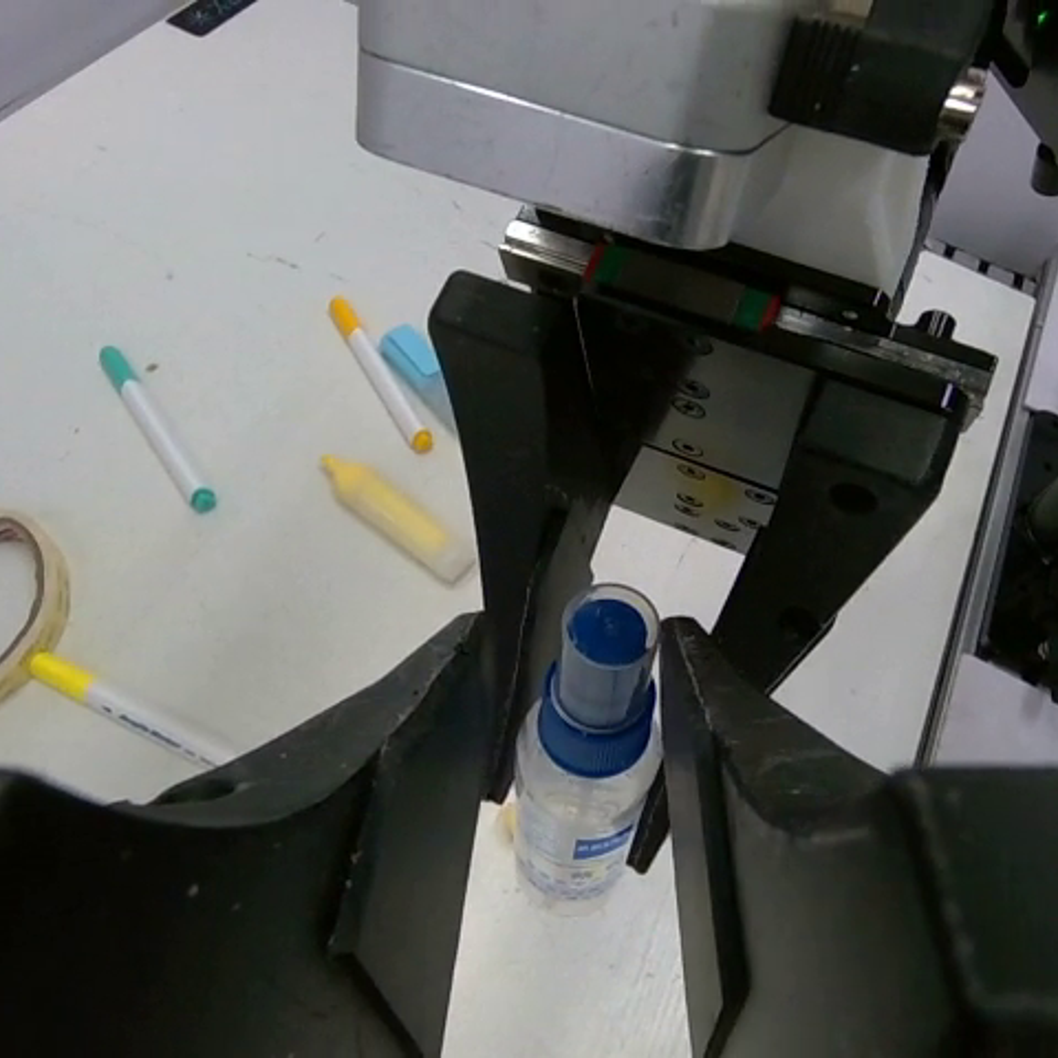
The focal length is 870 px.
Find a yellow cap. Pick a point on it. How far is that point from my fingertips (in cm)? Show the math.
Where the fingertips would meet: pixel (573, 634), depth ≈ 14.9 cm
Yellow cap: pixel (51, 671), depth ≈ 39.7 cm
Forward = object depth - fingertip depth = 39.7 - 14.9 = 24.8 cm
Right of the fingertips ≈ -25.1 cm
Down from the fingertips ≈ 4.5 cm
Distance = √(forward² + right² + down²) = √(24.8² + (-25.1)² + 4.5²) = 35.6 cm
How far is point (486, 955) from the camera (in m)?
0.376
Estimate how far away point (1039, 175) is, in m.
0.204
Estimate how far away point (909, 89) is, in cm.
8.1
